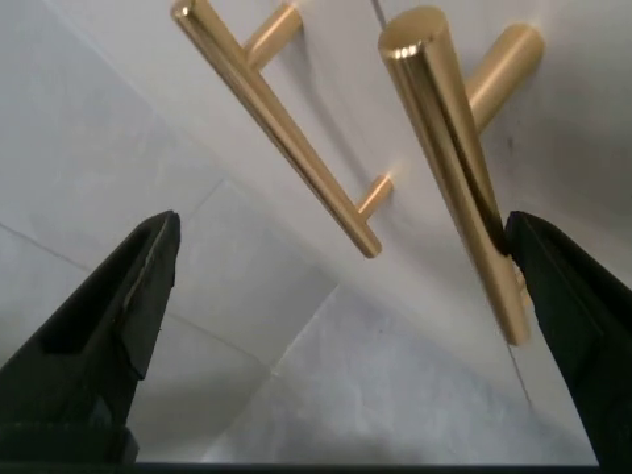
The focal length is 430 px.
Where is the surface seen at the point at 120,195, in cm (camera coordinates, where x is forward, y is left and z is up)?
(50.5, 23.0, 4.9)

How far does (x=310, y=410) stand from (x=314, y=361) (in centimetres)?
8.8

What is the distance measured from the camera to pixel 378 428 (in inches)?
28.06

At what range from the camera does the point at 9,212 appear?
1.461 ft

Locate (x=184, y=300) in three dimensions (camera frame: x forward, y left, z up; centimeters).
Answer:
(62.3, 18.9, -9.3)

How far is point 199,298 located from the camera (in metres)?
0.635

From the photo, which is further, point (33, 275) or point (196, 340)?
point (196, 340)

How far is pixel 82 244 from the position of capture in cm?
50.3

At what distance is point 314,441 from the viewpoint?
76.5cm

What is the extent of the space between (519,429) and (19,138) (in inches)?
27.97

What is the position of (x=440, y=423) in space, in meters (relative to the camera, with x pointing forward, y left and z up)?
(0.662, -0.193, -0.288)

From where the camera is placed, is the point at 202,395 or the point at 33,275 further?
the point at 202,395

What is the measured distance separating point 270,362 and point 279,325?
8.4cm

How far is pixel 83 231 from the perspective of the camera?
0.498 meters

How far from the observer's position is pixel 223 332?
693 millimetres

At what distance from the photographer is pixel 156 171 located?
518mm

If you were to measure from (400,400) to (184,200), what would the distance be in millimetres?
470

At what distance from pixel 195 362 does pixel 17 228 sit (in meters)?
0.340

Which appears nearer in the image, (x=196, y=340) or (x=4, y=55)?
(x=4, y=55)

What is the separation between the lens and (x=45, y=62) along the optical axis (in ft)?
1.335

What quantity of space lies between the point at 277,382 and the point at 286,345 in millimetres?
106
